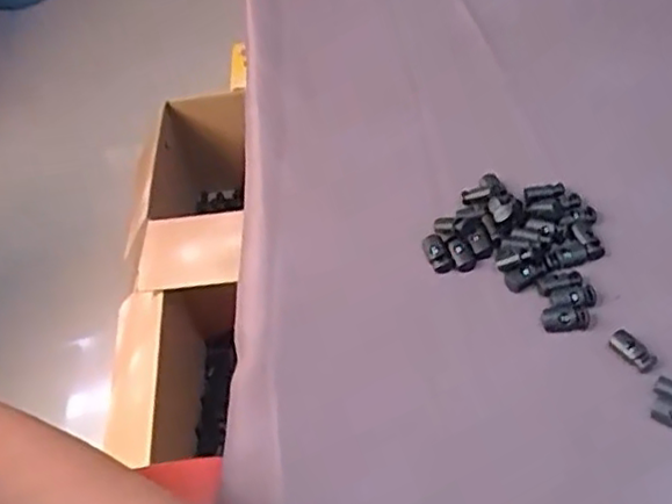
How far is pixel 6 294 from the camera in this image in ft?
4.028

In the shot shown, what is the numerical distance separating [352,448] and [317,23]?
0.389 meters

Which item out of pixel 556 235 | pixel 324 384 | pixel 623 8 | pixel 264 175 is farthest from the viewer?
pixel 623 8

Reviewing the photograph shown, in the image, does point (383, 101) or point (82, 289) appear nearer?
point (383, 101)

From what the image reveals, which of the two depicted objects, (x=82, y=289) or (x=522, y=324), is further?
(x=82, y=289)

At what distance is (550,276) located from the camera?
360mm

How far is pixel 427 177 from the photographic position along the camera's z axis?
1.356ft

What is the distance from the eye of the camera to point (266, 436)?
0.334 metres

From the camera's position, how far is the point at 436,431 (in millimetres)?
332

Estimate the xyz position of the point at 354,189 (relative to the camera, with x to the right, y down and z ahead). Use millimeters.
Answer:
(11, -35, 423)

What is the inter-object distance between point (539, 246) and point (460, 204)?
49 millimetres

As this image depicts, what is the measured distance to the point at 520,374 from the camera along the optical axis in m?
0.338

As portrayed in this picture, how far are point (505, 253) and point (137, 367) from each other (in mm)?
576

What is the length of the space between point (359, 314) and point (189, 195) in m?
0.837

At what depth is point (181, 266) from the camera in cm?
87.2

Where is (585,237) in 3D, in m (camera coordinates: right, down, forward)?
(0.127, -0.007, 0.374)

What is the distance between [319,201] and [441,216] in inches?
2.91

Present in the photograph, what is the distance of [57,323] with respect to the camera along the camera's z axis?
1212 millimetres

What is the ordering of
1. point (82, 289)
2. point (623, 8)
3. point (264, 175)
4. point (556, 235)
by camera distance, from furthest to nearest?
1. point (82, 289)
2. point (623, 8)
3. point (264, 175)
4. point (556, 235)

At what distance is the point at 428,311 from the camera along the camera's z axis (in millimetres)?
362

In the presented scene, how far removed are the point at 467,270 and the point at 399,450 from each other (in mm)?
98

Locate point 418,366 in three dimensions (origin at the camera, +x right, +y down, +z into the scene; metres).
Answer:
(0.038, 0.053, 0.344)

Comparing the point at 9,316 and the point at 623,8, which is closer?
the point at 623,8
